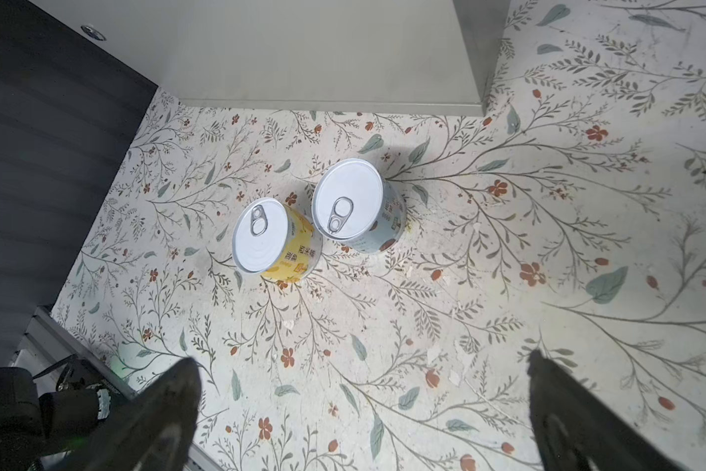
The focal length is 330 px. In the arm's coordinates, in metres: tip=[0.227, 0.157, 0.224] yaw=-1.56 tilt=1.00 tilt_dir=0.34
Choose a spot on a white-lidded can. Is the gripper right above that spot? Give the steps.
White-lidded can: at (359, 211)
Where the gripper would land: (482, 365)
Offset right in the image ≈ -0.080 m
Offset up in the image ≈ 0.116 m
Image right, in the arm's axes = (cos(yaw), sin(yaw)) = (cos(-1.56), sin(-1.56)) = (0.011, -1.000)
Image up, in the arm's axes = (-sin(yaw), cos(yaw)) = (1.000, 0.011)
Move = offset right * image right + offset up * image up = -0.080 * (0.011, -1.000) + 0.116 * (1.000, 0.011) = (0.115, 0.081) m
Goal = tip + move = (0.227, 0.157) + (0.115, 0.081) = (0.342, 0.238) m
Distance to move = sqrt(0.115^2 + 0.081^2) = 0.141 m
Lined up (within 0.02 m)? 0.141 >= 0.02, so no
